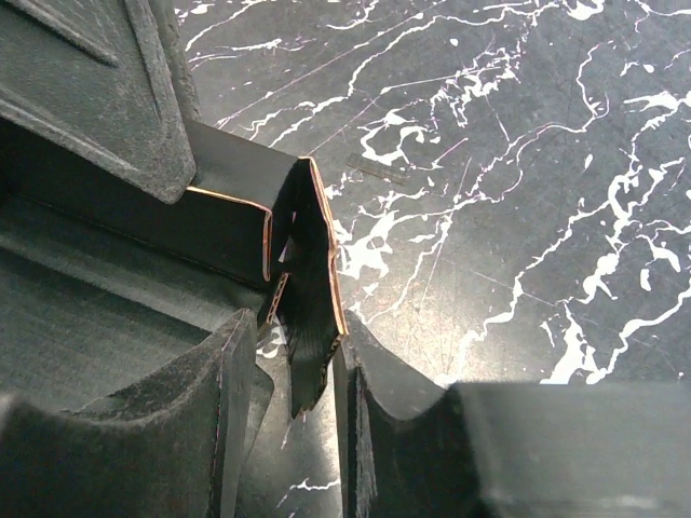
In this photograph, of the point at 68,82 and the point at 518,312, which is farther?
the point at 518,312

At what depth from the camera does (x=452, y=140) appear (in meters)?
0.249

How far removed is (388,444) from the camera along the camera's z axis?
0.057 meters

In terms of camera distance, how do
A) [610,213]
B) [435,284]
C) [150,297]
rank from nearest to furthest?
[150,297], [435,284], [610,213]

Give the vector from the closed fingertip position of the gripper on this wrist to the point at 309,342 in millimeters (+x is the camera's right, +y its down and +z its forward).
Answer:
(5, 9, 9)

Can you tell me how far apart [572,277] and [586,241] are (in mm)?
23

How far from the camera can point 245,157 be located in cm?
13.3

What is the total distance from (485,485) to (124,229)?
0.588 ft

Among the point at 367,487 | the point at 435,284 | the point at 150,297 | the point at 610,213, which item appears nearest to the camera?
the point at 367,487

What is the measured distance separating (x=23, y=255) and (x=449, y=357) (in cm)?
18.3

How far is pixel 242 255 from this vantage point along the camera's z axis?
6.49 inches

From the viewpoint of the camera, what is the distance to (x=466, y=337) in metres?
0.206

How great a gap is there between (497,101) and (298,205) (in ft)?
0.553

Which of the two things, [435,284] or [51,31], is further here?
[435,284]

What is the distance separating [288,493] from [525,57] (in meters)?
0.268

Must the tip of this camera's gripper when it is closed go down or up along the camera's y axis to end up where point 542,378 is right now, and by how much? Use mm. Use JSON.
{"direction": "down", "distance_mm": 32}

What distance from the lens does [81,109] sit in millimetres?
108

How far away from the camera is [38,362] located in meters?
0.169

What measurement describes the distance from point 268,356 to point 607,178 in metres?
0.202

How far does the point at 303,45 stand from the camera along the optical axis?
0.846 ft

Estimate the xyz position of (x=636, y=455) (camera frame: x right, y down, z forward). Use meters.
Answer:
(0.020, 0.013, 0.032)

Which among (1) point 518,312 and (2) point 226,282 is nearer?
(2) point 226,282

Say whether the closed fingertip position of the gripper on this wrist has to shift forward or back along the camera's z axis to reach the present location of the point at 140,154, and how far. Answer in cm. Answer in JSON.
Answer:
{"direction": "back", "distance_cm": 3.2}

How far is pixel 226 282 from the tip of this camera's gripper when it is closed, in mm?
57

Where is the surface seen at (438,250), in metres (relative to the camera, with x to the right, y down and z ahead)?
(0.043, -0.004, 0.221)

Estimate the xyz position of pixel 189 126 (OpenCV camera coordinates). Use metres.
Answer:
(-0.046, -0.039, 0.134)

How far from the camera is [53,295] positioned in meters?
0.180
